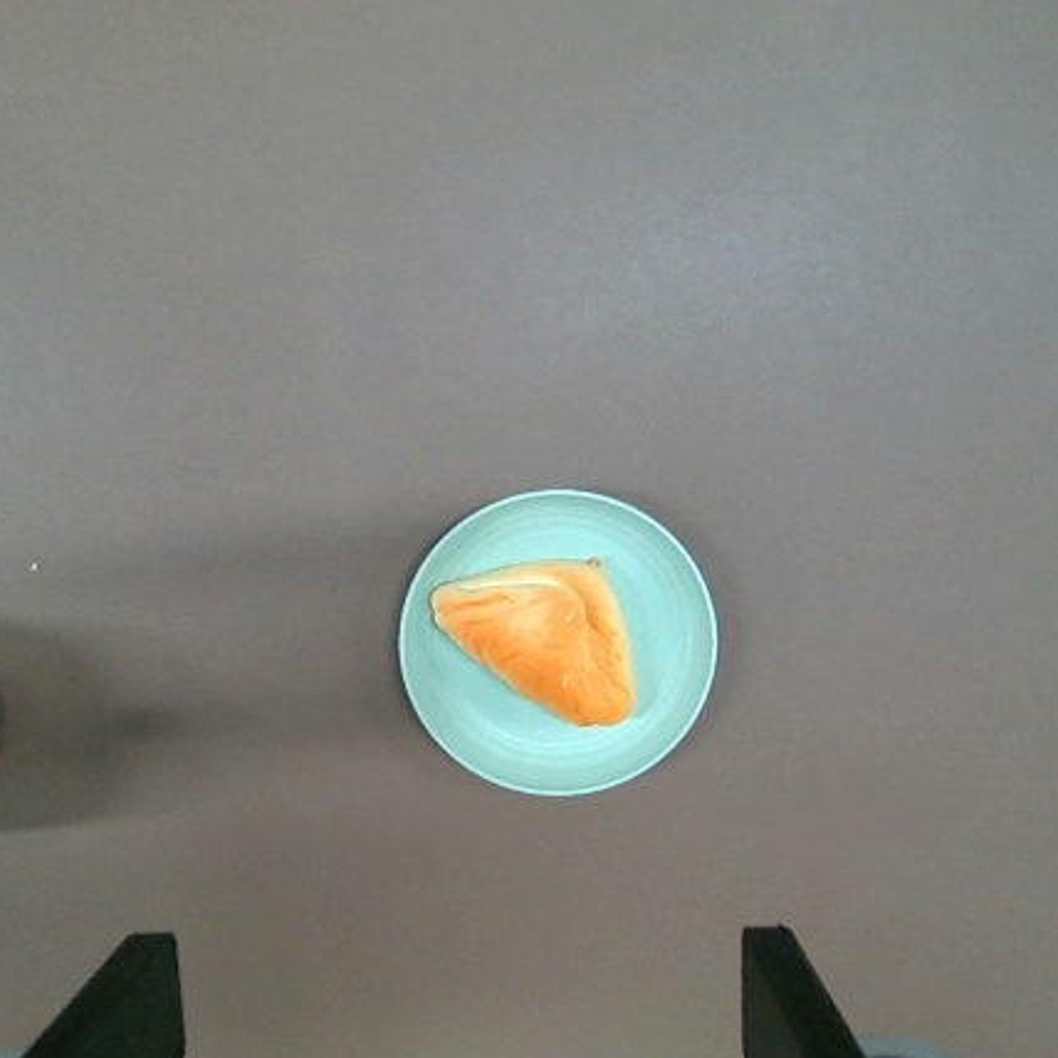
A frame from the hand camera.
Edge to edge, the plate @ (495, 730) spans 20.0 cm.
